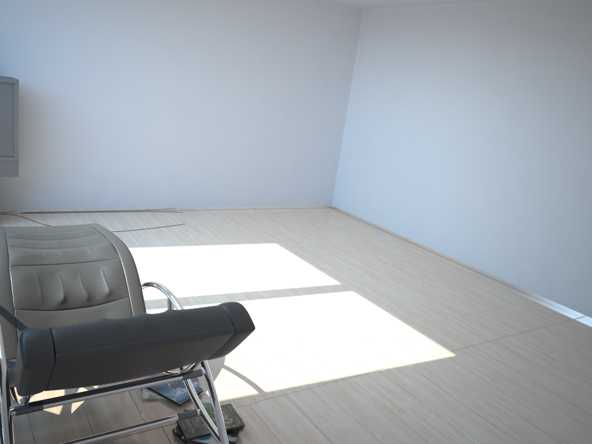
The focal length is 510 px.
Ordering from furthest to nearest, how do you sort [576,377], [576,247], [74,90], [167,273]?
[74,90]
[576,247]
[167,273]
[576,377]

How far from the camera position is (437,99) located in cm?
627

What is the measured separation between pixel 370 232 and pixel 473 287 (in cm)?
187

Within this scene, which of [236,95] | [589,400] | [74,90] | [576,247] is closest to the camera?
[589,400]

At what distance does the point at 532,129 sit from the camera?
5267 mm

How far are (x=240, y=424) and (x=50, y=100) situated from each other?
436cm

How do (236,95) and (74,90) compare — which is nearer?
(74,90)

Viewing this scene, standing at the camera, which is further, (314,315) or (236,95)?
(236,95)

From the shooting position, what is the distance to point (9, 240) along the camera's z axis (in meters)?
2.85

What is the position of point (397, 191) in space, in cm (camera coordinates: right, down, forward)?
(136, -41, 687)

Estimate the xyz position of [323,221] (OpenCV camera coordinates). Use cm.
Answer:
(38, 0, 713)

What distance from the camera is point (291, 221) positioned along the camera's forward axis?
22.7 feet

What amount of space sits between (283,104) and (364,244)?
2270 mm

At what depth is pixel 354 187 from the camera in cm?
760

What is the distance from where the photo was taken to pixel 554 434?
3.01 m

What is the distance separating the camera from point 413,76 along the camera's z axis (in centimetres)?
659

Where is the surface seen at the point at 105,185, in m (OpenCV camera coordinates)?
(-2.25, -0.43, 6.04)

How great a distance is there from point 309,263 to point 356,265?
55 centimetres

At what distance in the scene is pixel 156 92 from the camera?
6.06m

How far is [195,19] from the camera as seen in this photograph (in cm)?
606

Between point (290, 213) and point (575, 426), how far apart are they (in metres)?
4.76

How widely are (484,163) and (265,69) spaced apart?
303cm
